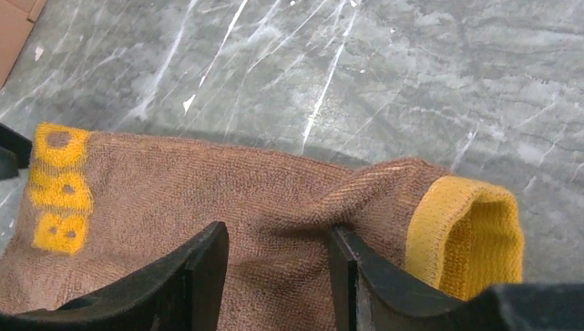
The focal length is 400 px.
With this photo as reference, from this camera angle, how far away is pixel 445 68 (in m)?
0.15

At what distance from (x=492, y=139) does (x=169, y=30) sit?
19.2 centimetres

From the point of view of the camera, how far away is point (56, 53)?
0.985 feet

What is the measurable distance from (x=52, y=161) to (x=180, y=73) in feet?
0.27

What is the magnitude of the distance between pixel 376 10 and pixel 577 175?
4.07 inches

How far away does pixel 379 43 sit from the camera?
172 mm

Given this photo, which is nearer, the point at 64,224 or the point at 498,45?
the point at 498,45

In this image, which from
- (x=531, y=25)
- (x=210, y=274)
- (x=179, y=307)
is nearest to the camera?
(x=179, y=307)

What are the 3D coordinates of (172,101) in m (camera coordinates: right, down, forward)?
(-0.067, -0.036, 0.224)

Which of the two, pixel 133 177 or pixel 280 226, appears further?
pixel 133 177

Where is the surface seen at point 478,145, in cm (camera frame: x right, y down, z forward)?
(6.7, -0.7, 14.2)

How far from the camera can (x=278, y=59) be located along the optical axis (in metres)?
0.20

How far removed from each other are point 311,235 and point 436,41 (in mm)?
92

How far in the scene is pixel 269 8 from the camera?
0.21 m

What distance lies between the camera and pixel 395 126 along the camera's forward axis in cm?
15.8

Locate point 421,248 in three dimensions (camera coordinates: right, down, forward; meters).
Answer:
(0.039, 0.025, 0.119)

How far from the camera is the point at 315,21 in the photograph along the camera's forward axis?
191mm

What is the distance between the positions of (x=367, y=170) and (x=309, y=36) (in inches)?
3.23

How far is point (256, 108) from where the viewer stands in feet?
0.64

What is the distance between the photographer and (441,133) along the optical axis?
149 millimetres

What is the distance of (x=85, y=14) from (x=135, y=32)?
0.07 metres

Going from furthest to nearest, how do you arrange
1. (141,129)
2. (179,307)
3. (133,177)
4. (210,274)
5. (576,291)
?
(141,129)
(133,177)
(210,274)
(179,307)
(576,291)

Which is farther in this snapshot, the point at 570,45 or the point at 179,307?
the point at 570,45
